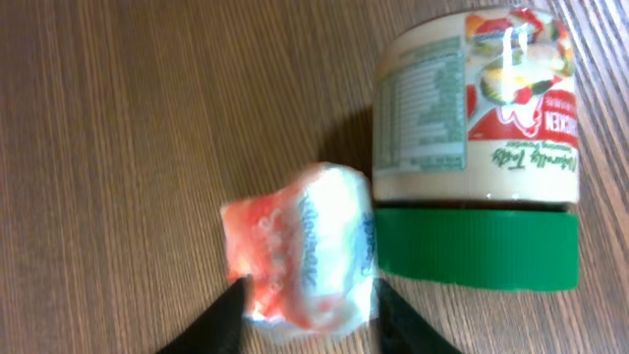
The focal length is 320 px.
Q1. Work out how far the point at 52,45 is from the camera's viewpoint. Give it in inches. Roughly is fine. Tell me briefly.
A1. In camera coordinates, the point at 52,45 has a depth of 8 in.

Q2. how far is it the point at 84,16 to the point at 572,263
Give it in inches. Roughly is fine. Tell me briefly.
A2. The straight-line distance between the point at 84,16 and the point at 572,263 is 11 in.

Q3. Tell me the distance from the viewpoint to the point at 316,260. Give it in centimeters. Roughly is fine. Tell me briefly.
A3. The z-distance from the camera to the point at 316,260 is 10 cm.

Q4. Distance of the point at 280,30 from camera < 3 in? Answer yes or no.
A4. No

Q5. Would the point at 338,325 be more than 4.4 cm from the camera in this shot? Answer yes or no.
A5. Yes

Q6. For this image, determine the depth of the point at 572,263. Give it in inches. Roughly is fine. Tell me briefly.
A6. Relative to the camera, the point at 572,263 sits at a depth of 3 in.

